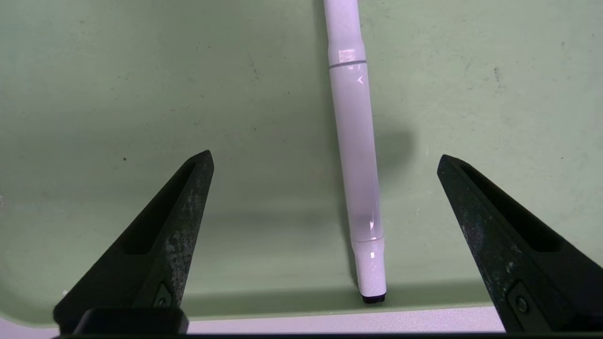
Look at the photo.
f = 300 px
the marker seen at (355,155) observed depth = 14cm
the spot at pixel (48,325) observed depth = 17cm
the spot at pixel (40,197) observed depth = 16cm
the spot at pixel (335,260) observed depth = 16cm
the spot at pixel (414,66) observed depth = 14cm
the spot at pixel (395,260) observed depth = 16cm
the spot at pixel (536,317) z distance from camera = 7cm
